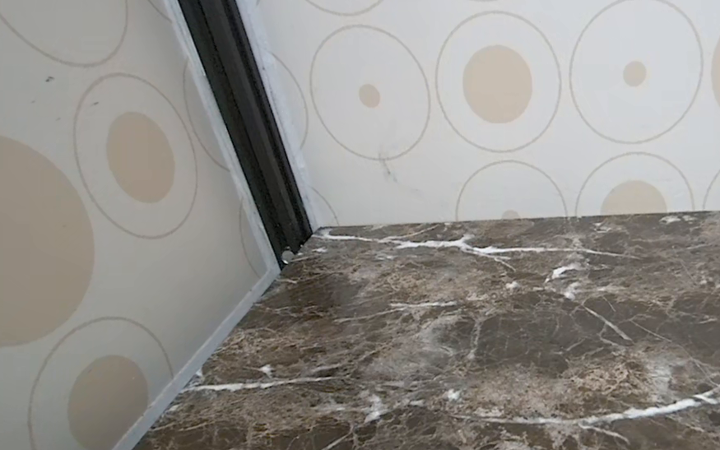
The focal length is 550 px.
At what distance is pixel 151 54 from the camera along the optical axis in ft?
1.558

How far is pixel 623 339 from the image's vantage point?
293 millimetres

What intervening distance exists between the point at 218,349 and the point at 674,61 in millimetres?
387

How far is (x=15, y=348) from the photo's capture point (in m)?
0.363

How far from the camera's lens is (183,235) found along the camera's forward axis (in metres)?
0.483

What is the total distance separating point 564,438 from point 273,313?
0.235 meters

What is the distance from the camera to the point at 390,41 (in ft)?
1.574

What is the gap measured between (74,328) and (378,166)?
0.255 meters

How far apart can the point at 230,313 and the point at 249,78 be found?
183 millimetres

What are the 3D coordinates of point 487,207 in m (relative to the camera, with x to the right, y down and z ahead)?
(0.119, -0.015, 0.505)

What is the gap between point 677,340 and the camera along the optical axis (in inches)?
10.98

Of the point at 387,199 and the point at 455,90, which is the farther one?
the point at 387,199

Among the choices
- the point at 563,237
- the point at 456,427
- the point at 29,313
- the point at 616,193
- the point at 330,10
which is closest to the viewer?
the point at 456,427

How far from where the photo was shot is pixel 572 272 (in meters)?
0.367

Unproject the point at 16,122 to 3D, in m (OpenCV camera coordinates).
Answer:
(-0.178, -0.048, 0.382)

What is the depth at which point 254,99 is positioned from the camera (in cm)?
51.8

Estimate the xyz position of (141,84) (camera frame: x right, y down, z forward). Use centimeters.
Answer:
(-14.2, -8.8, 46.4)

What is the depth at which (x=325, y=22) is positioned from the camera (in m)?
0.494

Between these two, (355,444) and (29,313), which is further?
(29,313)

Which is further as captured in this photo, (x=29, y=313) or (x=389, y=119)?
(x=389, y=119)

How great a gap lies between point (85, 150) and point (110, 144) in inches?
0.79

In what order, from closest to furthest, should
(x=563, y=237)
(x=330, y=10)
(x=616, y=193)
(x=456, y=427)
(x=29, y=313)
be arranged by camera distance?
(x=456, y=427)
(x=29, y=313)
(x=563, y=237)
(x=616, y=193)
(x=330, y=10)

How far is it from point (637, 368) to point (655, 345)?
0.022m
